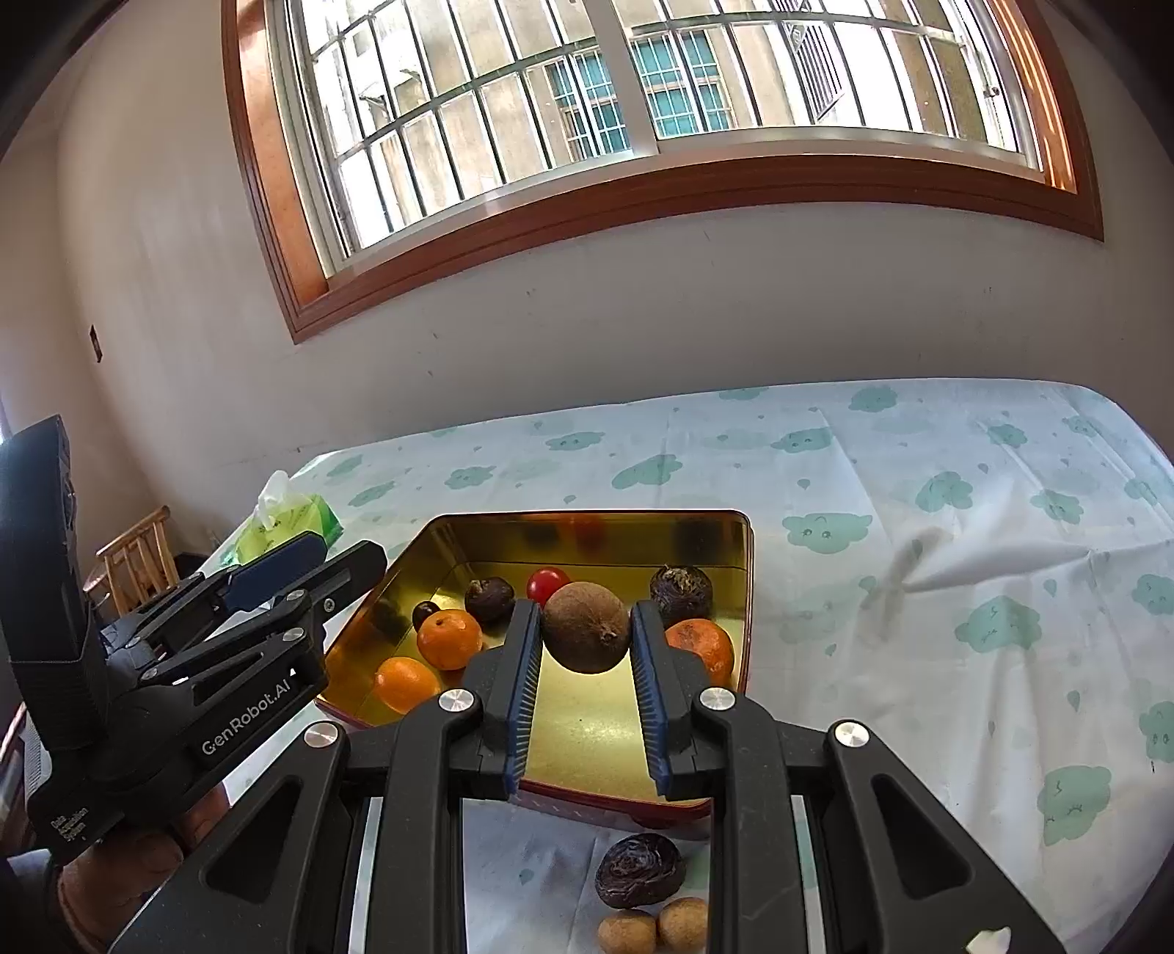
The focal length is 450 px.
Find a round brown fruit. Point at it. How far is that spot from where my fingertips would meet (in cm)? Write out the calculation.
Where the fingertips would meet: at (588, 623), depth ≈ 12.9 cm
Round brown fruit: at (585, 617), depth ≈ 11.1 cm
Forward = object depth − fingertip depth = 11.1 − 12.9 = -1.8 cm
Right of the fingertips ≈ -0.1 cm
Down from the fingertips ≈ -0.7 cm
Straight-line distance = √(forward² + right² + down²) = √((-1.8)² + (-0.1)² + (-0.7)²) = 1.9 cm
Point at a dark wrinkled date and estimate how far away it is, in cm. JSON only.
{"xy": [642, 869], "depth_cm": 12.9}
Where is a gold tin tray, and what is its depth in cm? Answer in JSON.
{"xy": [585, 740], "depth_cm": 21.1}
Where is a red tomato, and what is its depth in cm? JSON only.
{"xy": [536, 584], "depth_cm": 28.2}
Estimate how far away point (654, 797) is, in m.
0.174
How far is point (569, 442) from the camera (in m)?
0.503
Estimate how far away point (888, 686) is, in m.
0.179
